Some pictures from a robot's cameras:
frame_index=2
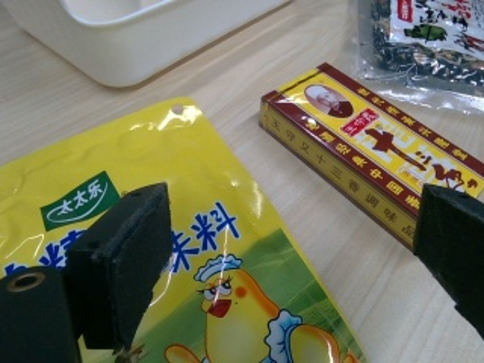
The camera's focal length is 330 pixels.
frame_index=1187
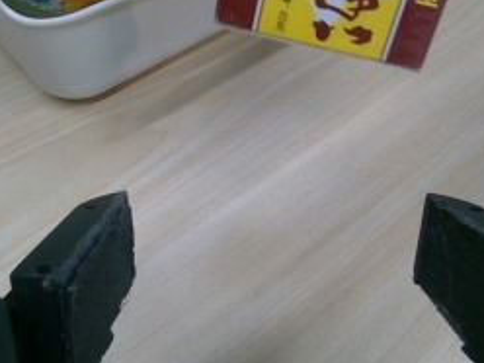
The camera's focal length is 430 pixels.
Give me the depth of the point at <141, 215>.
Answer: ~17.3 cm
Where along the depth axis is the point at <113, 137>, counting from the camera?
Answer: ~19.5 cm
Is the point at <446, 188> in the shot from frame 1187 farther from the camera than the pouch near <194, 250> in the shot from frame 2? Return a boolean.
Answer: true
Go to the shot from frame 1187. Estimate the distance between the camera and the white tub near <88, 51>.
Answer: ~17.9 cm
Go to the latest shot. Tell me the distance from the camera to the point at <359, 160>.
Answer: ~19.5 cm
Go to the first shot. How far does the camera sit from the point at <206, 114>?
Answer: ~21.4 cm
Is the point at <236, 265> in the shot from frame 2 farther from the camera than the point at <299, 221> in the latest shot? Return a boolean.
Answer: false
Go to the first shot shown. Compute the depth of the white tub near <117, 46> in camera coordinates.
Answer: ~19.2 cm
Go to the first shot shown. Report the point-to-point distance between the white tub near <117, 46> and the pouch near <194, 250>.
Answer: ~13.0 cm
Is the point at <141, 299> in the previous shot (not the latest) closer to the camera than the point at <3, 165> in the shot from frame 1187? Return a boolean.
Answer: true
